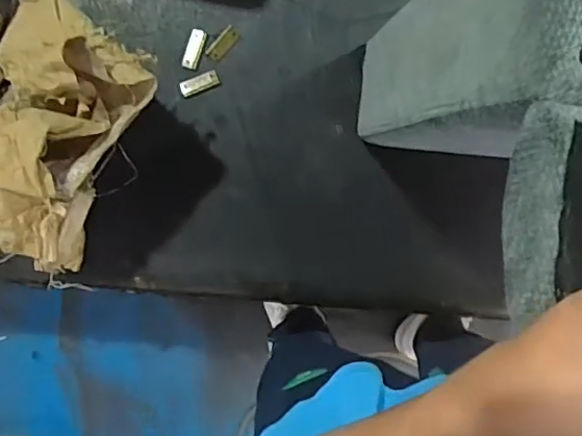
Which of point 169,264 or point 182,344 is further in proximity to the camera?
point 182,344

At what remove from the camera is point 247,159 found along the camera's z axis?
77.1cm

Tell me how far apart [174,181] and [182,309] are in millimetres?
467

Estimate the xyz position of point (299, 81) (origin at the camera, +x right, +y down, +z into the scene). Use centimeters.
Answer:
(1.0, -18.0, 77.2)

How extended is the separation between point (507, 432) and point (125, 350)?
1027 mm

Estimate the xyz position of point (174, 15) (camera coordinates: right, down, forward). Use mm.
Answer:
(-151, -262, 743)

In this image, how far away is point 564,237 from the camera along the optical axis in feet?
1.042

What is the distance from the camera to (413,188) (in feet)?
2.567

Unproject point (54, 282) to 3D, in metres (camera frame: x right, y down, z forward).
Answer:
(-0.306, 0.083, 0.740)

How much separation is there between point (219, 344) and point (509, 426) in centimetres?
99.9

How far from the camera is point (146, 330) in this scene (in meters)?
1.154

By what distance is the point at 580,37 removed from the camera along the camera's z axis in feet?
1.034

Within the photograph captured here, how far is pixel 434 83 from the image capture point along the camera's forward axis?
0.473 metres

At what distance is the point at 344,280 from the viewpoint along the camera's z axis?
801 millimetres

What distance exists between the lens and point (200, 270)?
770 mm

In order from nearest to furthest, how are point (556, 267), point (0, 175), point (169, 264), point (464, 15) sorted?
1. point (556, 267)
2. point (464, 15)
3. point (0, 175)
4. point (169, 264)

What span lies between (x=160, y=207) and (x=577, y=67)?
0.537 meters

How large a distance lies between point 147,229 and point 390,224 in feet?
1.056

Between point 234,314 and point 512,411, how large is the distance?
976 millimetres

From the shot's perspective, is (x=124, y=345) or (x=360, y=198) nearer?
(x=360, y=198)

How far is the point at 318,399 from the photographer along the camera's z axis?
48.6 cm

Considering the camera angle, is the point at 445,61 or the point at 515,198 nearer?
the point at 515,198

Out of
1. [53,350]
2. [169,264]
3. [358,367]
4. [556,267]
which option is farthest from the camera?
[53,350]
